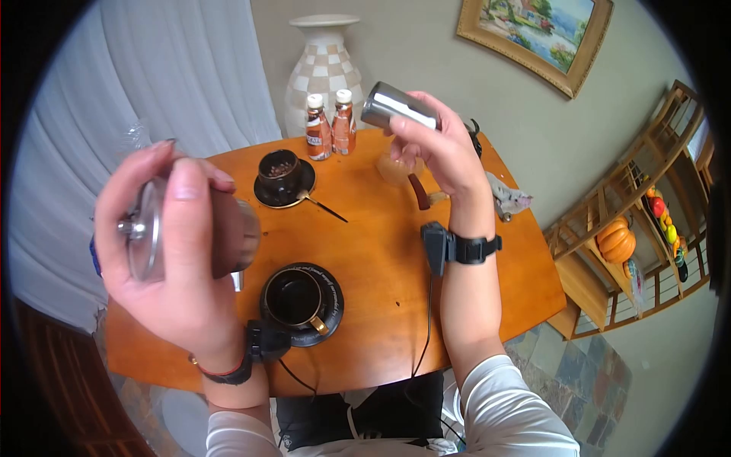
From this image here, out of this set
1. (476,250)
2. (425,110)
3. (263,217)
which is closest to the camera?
(425,110)

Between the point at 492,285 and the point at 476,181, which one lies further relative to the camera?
the point at 492,285

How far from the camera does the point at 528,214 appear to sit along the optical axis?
50.7 centimetres

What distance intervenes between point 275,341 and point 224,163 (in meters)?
0.516

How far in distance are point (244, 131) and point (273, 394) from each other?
148.3 centimetres

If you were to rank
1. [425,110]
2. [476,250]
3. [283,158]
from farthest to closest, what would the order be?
[283,158]
[476,250]
[425,110]

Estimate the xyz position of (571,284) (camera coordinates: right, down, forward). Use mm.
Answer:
(1013, 234, 813)

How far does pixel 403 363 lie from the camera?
0.352 metres

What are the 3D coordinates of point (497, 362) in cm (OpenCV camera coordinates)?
(17.2, 16.6, 24.2)

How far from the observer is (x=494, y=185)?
520 mm

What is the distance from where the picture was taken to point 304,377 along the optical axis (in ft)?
1.051

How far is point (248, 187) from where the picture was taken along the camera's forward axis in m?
0.483

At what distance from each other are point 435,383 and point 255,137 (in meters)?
1.626

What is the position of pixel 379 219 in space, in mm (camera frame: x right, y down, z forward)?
(24, -36, 479)

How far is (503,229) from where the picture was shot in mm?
483

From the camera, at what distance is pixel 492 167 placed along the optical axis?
22.71 inches

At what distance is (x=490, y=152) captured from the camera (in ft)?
1.979

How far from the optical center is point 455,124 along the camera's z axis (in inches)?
8.82

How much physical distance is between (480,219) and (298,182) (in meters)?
0.370

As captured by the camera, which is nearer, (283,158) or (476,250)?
(476,250)

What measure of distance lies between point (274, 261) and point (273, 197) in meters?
0.143

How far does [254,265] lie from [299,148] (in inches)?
12.58
